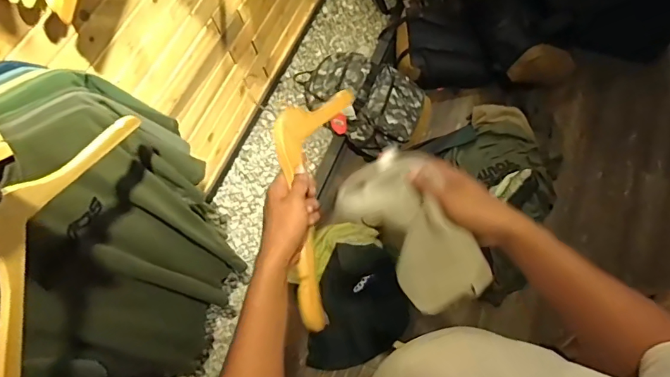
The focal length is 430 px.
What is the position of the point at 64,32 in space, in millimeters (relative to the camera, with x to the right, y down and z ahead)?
(-552, -322, 945)

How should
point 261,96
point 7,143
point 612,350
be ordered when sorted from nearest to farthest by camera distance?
point 612,350 → point 7,143 → point 261,96

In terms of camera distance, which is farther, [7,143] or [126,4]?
[126,4]

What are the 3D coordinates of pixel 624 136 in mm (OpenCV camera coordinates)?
(1163, -208, 1617)

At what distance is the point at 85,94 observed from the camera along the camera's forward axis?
0.75m

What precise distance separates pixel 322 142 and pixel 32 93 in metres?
1.08

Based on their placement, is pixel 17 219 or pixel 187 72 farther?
pixel 187 72

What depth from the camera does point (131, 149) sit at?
81.3 centimetres

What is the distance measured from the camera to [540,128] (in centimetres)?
161.9

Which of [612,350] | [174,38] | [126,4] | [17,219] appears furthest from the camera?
[174,38]

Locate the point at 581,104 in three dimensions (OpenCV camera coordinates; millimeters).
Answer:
(999, -340, 1648)

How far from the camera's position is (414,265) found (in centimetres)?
53.8

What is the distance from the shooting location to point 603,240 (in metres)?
1.50

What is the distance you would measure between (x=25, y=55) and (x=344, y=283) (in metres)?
1.02

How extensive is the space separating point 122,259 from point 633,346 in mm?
857

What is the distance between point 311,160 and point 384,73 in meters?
0.43

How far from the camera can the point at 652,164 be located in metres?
1.59

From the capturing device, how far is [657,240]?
4.848 feet

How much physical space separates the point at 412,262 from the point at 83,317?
63.6 cm

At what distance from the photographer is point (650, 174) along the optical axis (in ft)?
5.19

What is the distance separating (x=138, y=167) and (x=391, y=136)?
0.94 m

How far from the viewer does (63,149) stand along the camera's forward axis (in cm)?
69.7
